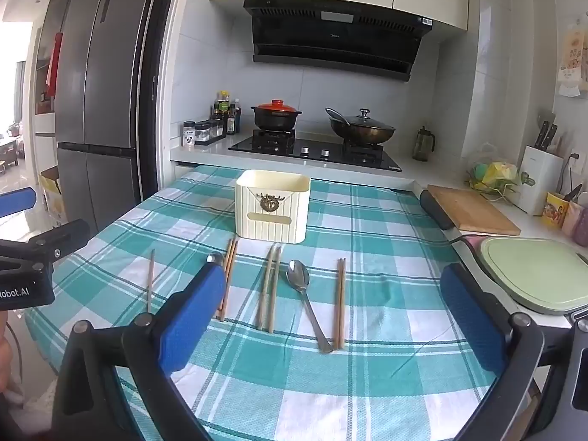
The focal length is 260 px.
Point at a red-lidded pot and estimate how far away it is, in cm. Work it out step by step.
Pixel: (274, 115)
Edge pixels: (254, 115), (297, 115)
Size in pixels = 297 - 254 = 43 px
Physical size ≈ 20.3 cm
Depth = focal length · physical size / size in pixels = 260 · 20.3 / 43 = 122.7 cm
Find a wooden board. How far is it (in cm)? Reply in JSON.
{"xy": [472, 213], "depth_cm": 65.9}
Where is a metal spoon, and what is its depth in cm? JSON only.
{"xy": [298, 274], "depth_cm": 44.0}
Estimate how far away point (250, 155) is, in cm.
100.0
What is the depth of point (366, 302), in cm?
41.7
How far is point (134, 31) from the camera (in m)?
0.721
